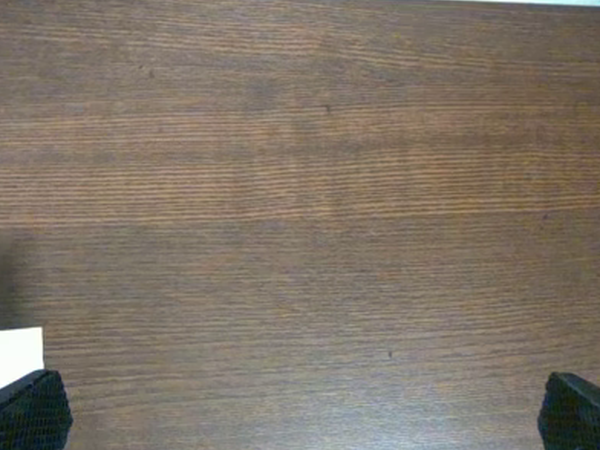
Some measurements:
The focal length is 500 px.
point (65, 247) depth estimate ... 11.3 inches.
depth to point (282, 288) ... 11.9 inches.
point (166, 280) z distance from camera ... 11.5 inches.
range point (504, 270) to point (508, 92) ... 4.8 inches.
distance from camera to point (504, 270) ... 12.8 inches.
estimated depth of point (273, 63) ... 12.5 inches.
